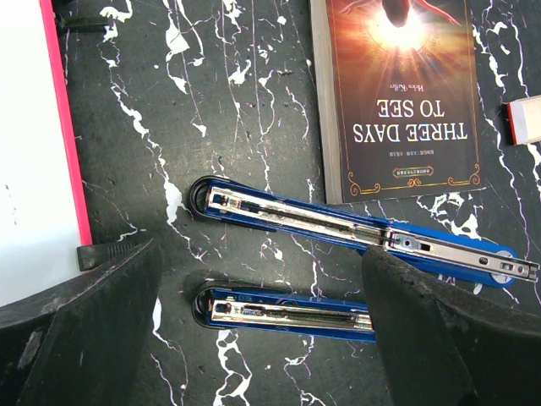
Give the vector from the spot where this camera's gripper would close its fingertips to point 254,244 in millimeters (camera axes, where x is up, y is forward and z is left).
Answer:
(-11, 113, 7)

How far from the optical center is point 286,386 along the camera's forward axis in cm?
26.8

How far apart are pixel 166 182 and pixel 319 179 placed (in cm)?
11.2

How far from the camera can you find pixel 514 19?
1.090 feet

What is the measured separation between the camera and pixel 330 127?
26.3 centimetres

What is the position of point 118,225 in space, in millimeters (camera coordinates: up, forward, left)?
(-15, 237, 100)

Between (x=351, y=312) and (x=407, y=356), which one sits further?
(x=351, y=312)

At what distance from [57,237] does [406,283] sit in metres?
0.17

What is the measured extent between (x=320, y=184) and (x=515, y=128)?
18.8 cm

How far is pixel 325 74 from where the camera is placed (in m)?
0.27

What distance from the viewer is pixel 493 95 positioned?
12.78 inches

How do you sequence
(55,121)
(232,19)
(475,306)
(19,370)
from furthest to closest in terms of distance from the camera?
(232,19) → (55,121) → (475,306) → (19,370)

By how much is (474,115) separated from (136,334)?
30.8 centimetres

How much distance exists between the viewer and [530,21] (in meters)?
0.34

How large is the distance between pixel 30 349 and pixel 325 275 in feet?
0.76

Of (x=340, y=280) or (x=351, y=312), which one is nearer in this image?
(x=351, y=312)

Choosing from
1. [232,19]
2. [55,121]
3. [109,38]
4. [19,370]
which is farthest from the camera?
[232,19]

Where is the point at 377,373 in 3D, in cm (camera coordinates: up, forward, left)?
(-13.5, 28.9, -8.5)

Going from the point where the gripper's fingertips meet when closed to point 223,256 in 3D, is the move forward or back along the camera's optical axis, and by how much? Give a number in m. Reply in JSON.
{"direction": "forward", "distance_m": 0.107}

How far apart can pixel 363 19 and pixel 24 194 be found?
9.84 inches

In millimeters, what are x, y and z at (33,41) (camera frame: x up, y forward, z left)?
(81, 180, 119)

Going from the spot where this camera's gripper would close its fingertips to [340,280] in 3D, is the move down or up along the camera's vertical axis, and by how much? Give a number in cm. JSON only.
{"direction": "down", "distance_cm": 4.0}

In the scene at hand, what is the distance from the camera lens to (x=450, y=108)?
0.30 meters

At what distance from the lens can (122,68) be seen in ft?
0.79

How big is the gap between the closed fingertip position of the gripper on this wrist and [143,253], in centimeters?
4.6

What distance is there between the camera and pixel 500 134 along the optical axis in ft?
1.07
